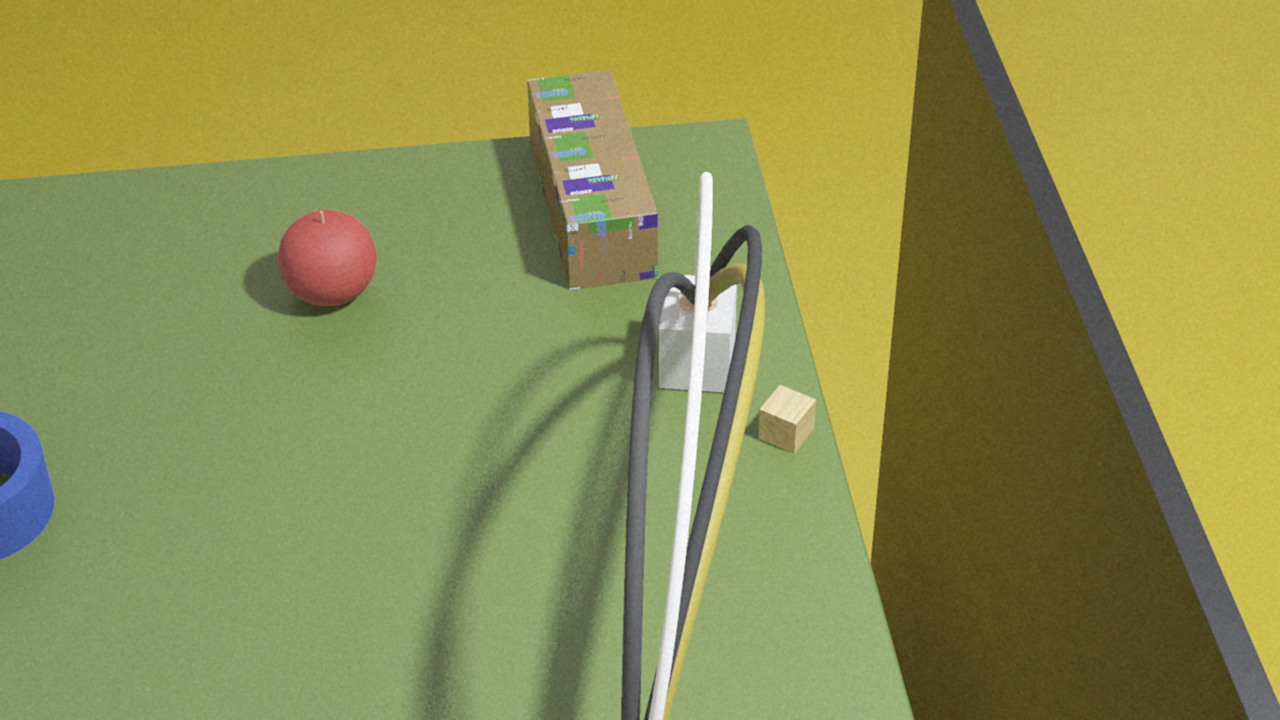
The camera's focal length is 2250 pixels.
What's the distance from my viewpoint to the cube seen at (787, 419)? 1.57 meters
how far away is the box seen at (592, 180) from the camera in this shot 1.71 meters
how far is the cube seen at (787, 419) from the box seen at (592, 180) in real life 0.27 meters
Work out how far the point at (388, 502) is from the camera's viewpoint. 1.55 meters
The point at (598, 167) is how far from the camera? 1.72 meters
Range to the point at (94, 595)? 1.49 meters
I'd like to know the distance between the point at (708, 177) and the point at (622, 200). 0.29 meters
